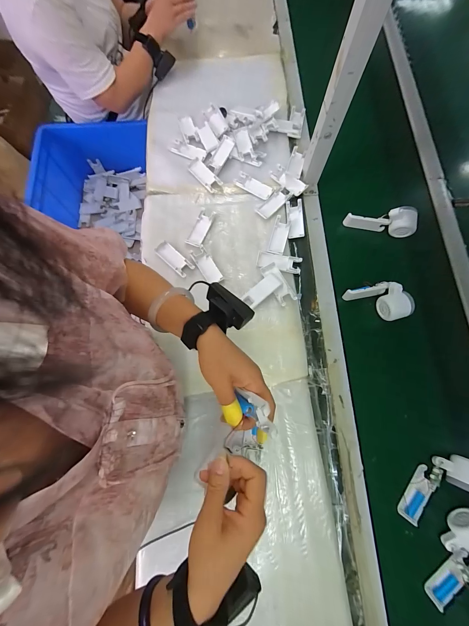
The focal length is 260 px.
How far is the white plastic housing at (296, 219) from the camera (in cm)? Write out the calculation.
Opposite edges: (297, 199), (301, 238)
True span ≈ 9.7 cm
Span in pixels = √((301 − 297)² + (238 − 199)²) = 39 px
Distance = focal length × true span / span in pixels = 260 × 9.7 / 39 = 64.7 cm
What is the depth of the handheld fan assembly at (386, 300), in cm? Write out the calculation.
Opposite edges: (349, 289), (405, 317)
True span ≈ 14.3 cm
Span in pixels = √((405 − 349)² + (317 − 289)²) = 63 px
Distance = focal length × true span / span in pixels = 260 × 14.3 / 63 = 59.0 cm
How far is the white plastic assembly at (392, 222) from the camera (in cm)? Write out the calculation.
Opposite edges: (343, 225), (418, 215)
True span ≈ 18.8 cm
Span in pixels = √((418 − 343)² + (225 − 215)²) = 76 px
Distance = focal length × true span / span in pixels = 260 × 18.8 / 76 = 64.3 cm
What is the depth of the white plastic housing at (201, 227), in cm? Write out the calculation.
Opposite edges: (204, 211), (187, 244)
True span ≈ 9.3 cm
Span in pixels = √((204 − 187)² + (244 − 211)²) = 37 px
Distance = focal length × true span / span in pixels = 260 × 9.3 / 37 = 65.4 cm
